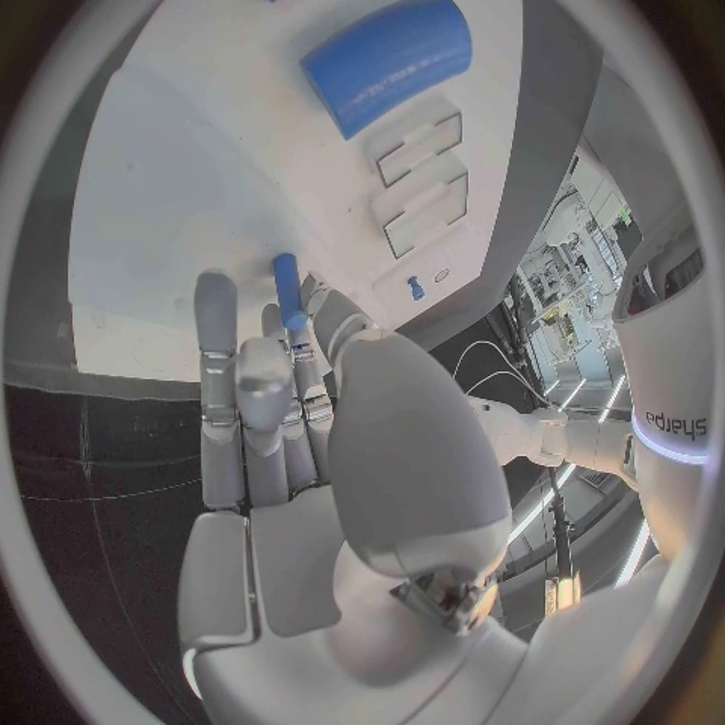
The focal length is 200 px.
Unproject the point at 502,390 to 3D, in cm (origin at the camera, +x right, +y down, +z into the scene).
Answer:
(53.7, 8.5, 63.1)

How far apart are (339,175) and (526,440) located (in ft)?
1.668

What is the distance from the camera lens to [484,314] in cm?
62.8

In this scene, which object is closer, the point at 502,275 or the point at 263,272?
the point at 263,272

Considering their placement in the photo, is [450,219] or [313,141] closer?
[313,141]

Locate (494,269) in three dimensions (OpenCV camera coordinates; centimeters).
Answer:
(26.1, -13.9, 31.6)

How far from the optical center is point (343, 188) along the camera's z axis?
109 millimetres

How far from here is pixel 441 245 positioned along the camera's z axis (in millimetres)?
192

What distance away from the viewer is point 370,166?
0.102 m

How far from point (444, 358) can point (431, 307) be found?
44.2 centimetres

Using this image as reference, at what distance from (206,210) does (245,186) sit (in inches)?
0.97

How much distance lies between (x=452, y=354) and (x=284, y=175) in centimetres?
74.7

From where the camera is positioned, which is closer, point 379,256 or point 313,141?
point 313,141

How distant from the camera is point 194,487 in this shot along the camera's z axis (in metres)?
0.549

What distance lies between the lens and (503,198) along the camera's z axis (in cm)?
15.8

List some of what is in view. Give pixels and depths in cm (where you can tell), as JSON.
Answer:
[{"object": "thick cylinder", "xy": [387, 65]}, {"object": "small blue peg", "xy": [289, 292], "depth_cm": 11.7}]

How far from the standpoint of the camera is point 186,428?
629mm

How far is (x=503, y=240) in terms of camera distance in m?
0.237
